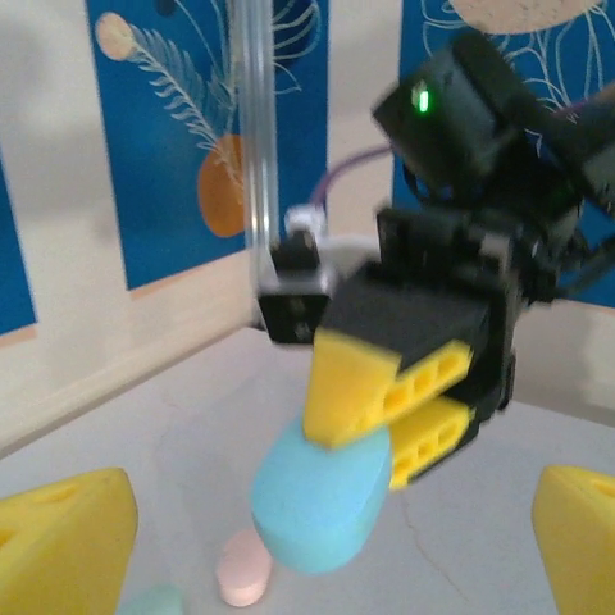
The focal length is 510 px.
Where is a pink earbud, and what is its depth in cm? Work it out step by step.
Position in the image: (242, 570)
Endpoints: (220, 560), (270, 574)
Size in pixels = sqrt((270 - 220)^2 + (574 - 560)^2) = 52 px
Physical size: about 4.1 cm
Depth = focal length * physical size / size in pixels = 510 * 4.1 / 52 = 40.2 cm
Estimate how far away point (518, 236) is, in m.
0.220
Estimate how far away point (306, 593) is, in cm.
39.6
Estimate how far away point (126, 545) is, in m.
0.091
